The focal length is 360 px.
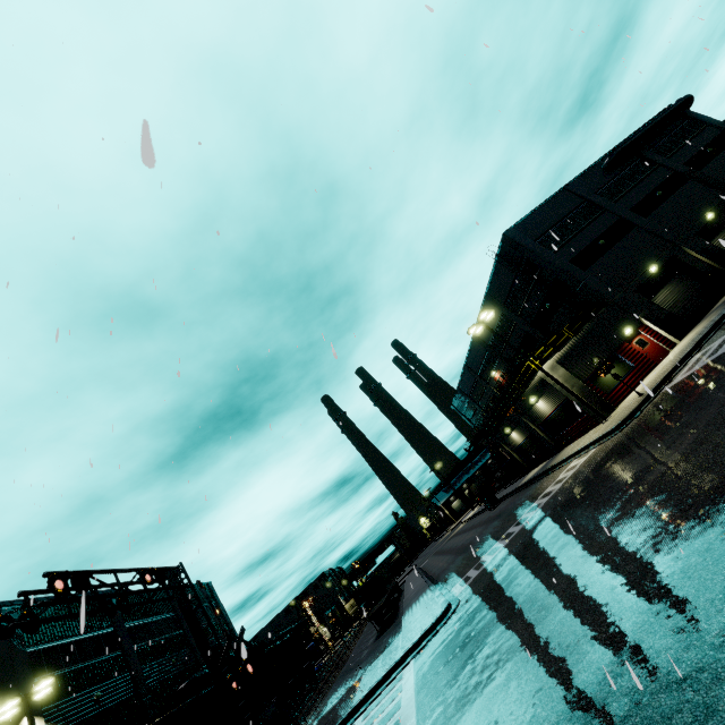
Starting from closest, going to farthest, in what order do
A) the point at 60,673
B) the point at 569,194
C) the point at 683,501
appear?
1. the point at 683,501
2. the point at 60,673
3. the point at 569,194

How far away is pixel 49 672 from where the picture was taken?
67.6ft

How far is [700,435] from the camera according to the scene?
8.85 m

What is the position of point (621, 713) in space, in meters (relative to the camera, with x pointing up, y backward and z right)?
(-3.92, -4.05, 2.89)

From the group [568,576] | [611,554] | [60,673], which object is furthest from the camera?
[60,673]

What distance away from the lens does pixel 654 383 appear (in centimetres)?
1905

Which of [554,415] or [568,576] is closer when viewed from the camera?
[568,576]

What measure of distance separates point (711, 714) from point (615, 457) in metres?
12.7

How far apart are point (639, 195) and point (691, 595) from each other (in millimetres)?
37518

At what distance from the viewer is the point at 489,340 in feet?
141

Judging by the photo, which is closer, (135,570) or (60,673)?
(135,570)

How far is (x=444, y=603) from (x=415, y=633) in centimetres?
180

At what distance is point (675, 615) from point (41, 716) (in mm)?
28735

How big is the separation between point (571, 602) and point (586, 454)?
1512 cm

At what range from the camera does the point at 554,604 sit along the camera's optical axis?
25.3ft

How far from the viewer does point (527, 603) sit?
355 inches

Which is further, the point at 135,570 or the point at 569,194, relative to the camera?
the point at 569,194

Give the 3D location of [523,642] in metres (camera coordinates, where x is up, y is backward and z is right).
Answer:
(-5.71, -7.39, 3.29)

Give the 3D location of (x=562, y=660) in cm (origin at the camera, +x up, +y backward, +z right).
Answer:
(-476, -578, 319)

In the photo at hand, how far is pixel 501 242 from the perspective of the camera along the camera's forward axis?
31.8 metres

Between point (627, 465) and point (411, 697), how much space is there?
9639 mm

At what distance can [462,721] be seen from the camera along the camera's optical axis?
22.2 feet

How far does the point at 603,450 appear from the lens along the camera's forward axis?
17.1 metres
